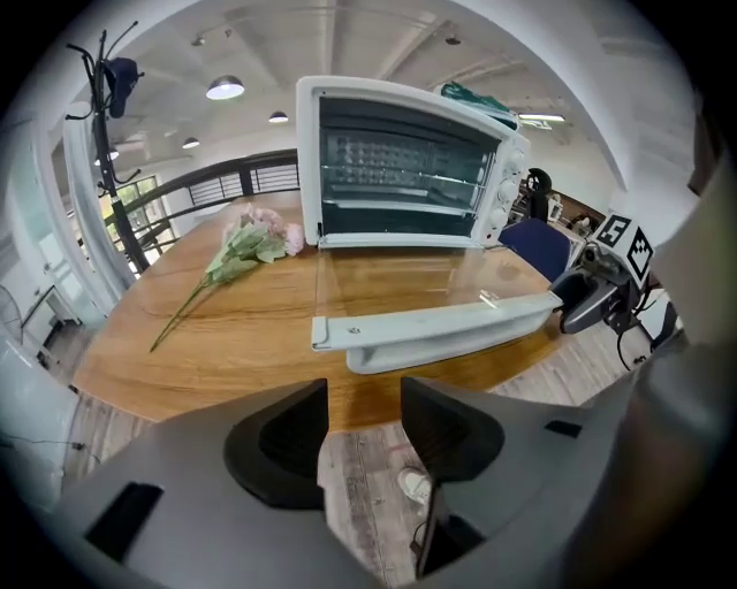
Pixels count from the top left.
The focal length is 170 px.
Depth estimate for the surface at (x=380, y=284), please. I need it in millimetres.
Answer: 248mm
Can you tell if the surface at (x=472, y=166) is closer to the camera than the surface at (x=229, y=326)? Return a boolean.
Answer: false
Which would the camera see as farther away: the surface at (x=255, y=251) or the surface at (x=425, y=253)?
Answer: the surface at (x=425, y=253)
Depth check: which is nearer the camera, the surface at (x=441, y=366) or the surface at (x=272, y=220)?
Answer: the surface at (x=441, y=366)
